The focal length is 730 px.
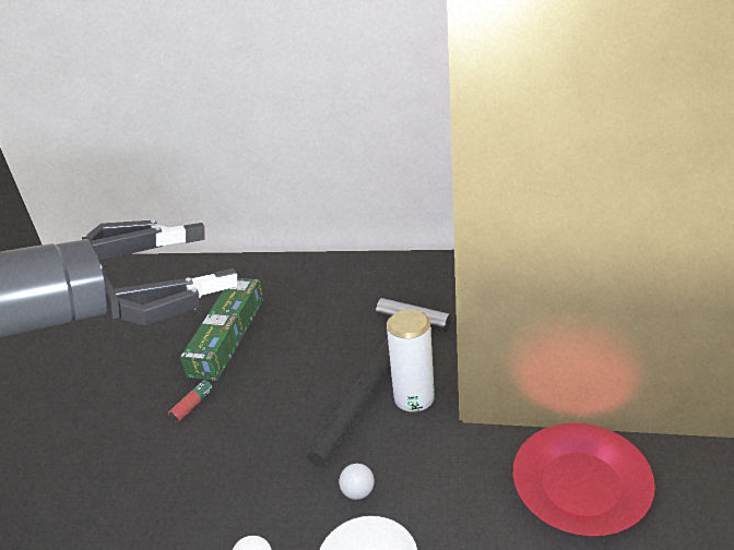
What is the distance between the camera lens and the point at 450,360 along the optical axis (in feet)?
3.317

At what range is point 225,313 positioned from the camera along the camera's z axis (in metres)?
1.080

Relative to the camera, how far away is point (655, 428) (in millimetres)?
866

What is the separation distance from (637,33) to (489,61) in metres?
0.125

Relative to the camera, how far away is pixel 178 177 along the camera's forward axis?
1.270 meters

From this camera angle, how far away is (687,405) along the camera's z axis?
0.836m

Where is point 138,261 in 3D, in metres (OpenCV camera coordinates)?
(-0.395, -0.024, 1.289)

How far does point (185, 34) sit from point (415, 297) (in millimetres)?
529

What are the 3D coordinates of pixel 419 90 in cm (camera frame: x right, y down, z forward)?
(8.2, -28.6, 112.5)

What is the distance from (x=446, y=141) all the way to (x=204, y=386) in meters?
0.533

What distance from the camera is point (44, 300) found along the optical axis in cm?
61.8

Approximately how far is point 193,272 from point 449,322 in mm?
456

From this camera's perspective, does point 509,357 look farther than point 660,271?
Yes

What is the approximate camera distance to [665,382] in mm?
821

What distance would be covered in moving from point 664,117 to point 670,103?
0.014 meters

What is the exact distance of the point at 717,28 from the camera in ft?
1.921

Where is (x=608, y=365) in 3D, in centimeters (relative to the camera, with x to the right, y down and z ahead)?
(27.7, 10.3, 82.0)

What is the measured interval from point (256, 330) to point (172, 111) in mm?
386

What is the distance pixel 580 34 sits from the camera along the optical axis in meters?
0.609
